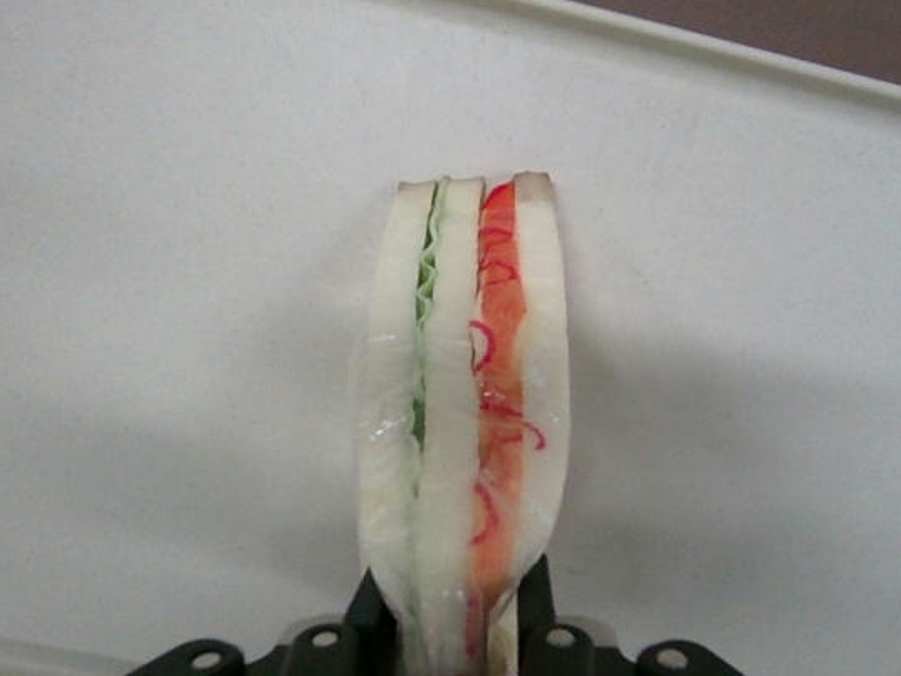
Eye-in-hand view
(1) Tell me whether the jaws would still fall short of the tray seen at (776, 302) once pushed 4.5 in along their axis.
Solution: No
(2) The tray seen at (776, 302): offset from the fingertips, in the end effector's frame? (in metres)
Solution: You'd move 0.097 m right, 0.068 m up and 0.055 m forward.
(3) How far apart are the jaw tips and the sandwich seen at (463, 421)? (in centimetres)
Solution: Something like 5.1 cm.
